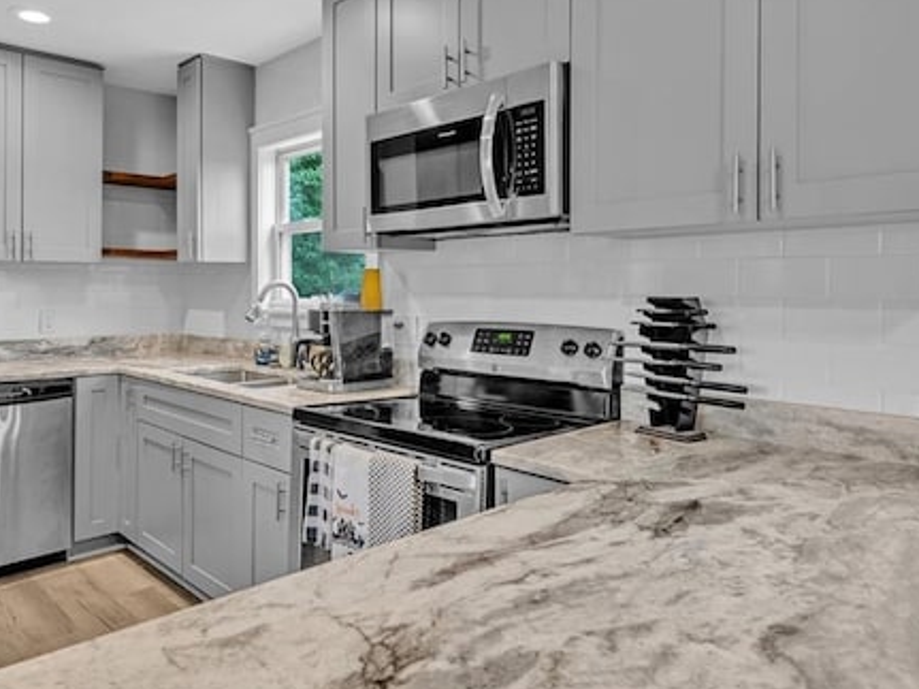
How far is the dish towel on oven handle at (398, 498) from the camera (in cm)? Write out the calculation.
Edges: (388, 452), (387, 542)
True size ≈ 24.6 cm
Size in pixels = √((388 - 387)² + (542 - 452)²) = 90 px
Focal length ≈ 740 px
Depth = focal length · true size / size in pixels = 740 · 24.6 / 90 = 202.3 cm
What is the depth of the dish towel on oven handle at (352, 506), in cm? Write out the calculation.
Edges: (349, 443), (349, 553)
True size ≈ 31.7 cm
Size in pixels = 553 - 443 = 110 px
Depth = focal length · true size / size in pixels = 740 · 31.7 / 110 = 213.3 cm
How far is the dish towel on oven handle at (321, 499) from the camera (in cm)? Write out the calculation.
Edges: (322, 435), (314, 548)
True size ≈ 34.2 cm
Size in pixels = √((322 - 314)² + (548 - 435)²) = 113 px
Depth = focal length · true size / size in pixels = 740 · 34.2 / 113 = 224.0 cm
